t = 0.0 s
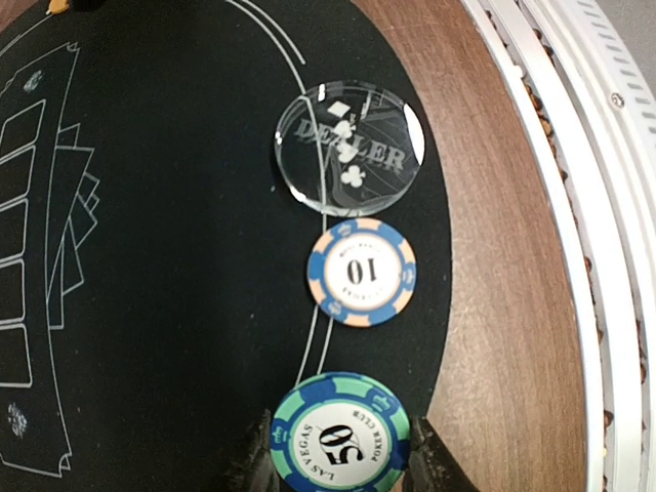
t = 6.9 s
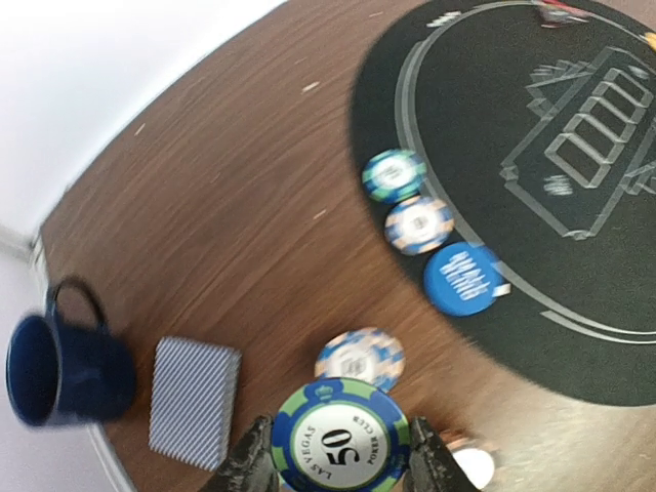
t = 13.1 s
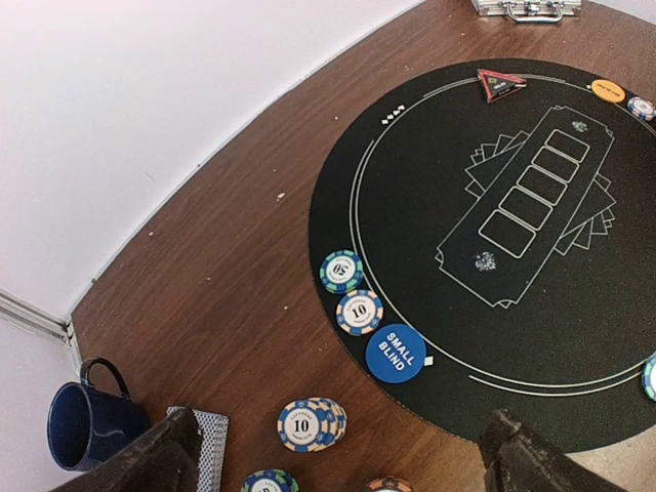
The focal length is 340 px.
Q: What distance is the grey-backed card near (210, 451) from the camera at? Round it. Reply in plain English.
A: About 10 in from the camera.
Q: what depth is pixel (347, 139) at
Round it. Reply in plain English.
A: Roughly 16 in from the viewpoint.
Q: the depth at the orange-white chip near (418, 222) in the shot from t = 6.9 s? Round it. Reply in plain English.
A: 9 in.
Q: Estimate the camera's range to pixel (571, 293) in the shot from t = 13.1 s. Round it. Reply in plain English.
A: About 10 in.
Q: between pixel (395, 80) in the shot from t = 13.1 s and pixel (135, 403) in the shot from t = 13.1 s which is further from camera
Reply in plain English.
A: The more distant is pixel (395, 80) in the shot from t = 13.1 s.
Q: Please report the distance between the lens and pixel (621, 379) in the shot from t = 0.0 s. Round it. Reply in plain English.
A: About 5 in from the camera.
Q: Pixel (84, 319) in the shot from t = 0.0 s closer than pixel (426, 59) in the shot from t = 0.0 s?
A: yes
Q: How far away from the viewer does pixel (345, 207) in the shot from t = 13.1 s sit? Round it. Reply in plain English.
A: Its depth is about 14 in.
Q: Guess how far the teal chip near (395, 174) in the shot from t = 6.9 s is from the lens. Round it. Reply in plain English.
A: 10 in from the camera.
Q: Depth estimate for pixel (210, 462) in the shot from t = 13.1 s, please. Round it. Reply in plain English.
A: It's 10 in away.
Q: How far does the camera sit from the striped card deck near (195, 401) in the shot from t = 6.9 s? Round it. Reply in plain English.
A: The striped card deck near (195, 401) in the shot from t = 6.9 s sits about 8 in away.
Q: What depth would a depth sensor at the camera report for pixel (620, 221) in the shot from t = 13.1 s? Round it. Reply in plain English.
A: Pixel (620, 221) in the shot from t = 13.1 s sits about 10 in away.
